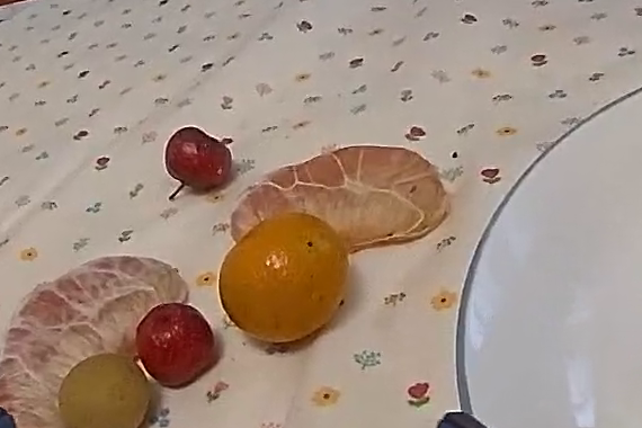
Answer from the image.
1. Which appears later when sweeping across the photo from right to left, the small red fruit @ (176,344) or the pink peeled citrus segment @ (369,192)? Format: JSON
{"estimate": "the small red fruit"}
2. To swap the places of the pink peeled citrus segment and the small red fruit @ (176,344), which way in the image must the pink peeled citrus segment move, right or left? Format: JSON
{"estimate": "left"}
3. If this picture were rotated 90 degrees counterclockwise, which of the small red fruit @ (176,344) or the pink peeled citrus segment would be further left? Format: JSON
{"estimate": "the pink peeled citrus segment"}
